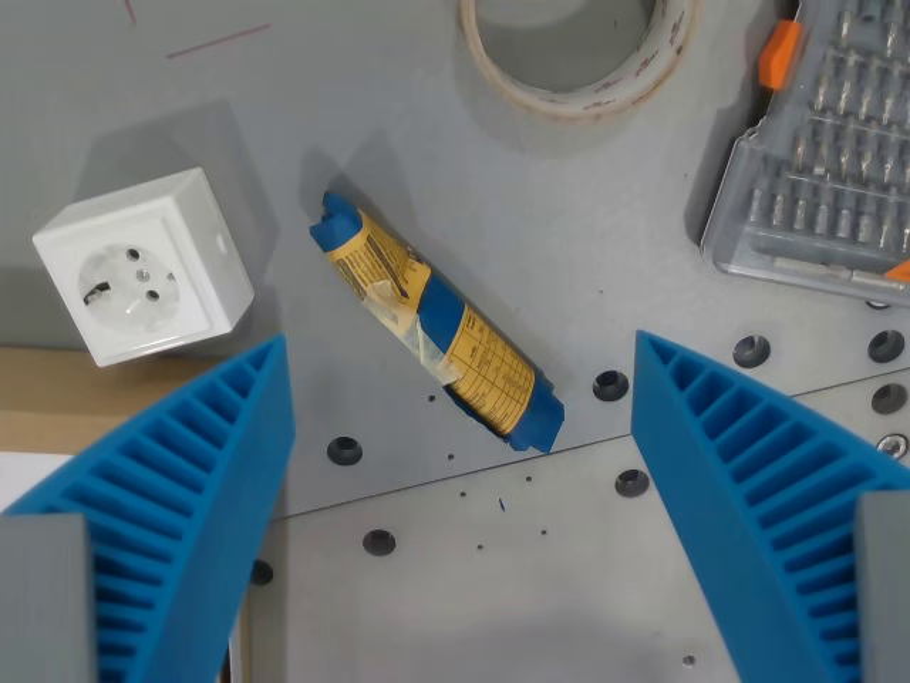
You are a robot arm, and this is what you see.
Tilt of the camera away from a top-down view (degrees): 25 deg
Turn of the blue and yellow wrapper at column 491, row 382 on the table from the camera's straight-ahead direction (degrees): 40 deg
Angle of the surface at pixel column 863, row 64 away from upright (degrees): 88 deg
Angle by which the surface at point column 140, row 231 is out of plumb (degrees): 80 deg
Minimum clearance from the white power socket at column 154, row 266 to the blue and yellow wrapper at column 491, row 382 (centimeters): 4.0 centimetres
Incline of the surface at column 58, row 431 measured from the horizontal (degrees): 2 deg
